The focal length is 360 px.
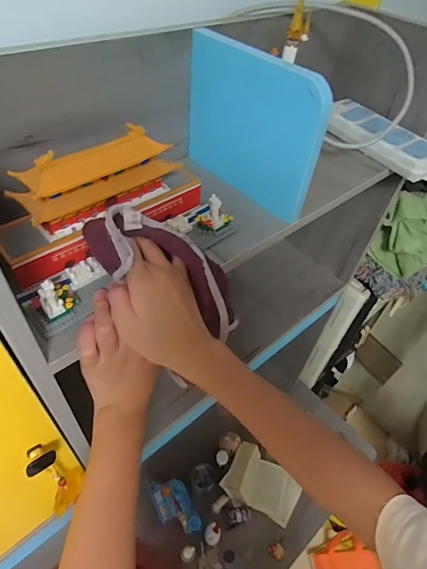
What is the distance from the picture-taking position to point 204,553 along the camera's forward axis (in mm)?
903

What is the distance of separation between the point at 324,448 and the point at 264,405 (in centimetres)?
6.8

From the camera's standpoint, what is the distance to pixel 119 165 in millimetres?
361

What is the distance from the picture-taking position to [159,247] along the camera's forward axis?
335 millimetres

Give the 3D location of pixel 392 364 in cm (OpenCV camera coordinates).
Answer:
(71.5, 32.0, 145.3)

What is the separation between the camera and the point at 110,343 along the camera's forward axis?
1.051 feet

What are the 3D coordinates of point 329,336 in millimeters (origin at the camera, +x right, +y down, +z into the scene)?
(338, 152, 1059)

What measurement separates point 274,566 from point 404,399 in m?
1.10

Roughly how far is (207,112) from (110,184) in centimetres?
18.8

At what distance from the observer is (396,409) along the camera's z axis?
174.7 centimetres

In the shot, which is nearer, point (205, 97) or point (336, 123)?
point (205, 97)

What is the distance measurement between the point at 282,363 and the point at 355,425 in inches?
43.04

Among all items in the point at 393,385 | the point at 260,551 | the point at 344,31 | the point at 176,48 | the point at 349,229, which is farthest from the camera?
the point at 393,385

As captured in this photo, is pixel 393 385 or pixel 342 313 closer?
pixel 342 313

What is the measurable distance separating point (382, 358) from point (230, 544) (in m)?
0.92

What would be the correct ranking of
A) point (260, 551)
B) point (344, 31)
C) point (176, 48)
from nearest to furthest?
point (176, 48)
point (344, 31)
point (260, 551)

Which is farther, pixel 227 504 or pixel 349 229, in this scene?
pixel 227 504

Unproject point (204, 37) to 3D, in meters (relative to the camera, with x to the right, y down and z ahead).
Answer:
(-0.011, -0.280, 0.414)

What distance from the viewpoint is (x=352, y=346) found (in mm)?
1277

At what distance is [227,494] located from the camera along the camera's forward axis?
95.1 centimetres

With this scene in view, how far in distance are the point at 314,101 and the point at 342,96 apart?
35.5cm

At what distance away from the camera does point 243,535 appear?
91.7 centimetres

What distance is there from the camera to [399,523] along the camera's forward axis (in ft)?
0.96
